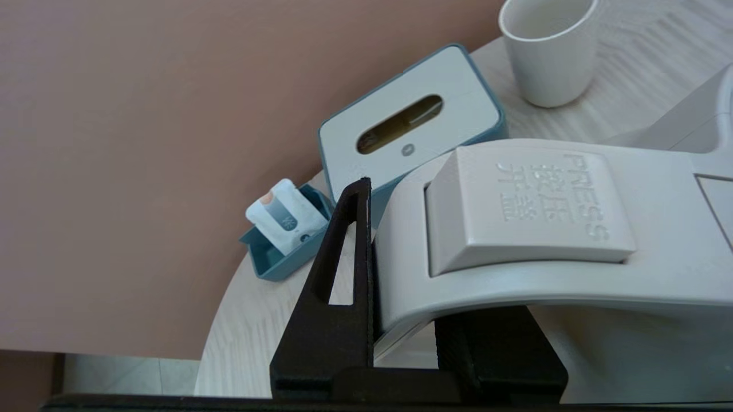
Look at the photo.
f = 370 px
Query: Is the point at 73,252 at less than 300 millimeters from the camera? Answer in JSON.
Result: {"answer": false}
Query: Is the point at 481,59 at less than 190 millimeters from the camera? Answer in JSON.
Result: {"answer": false}
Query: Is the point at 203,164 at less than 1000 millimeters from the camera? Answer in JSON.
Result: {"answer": true}
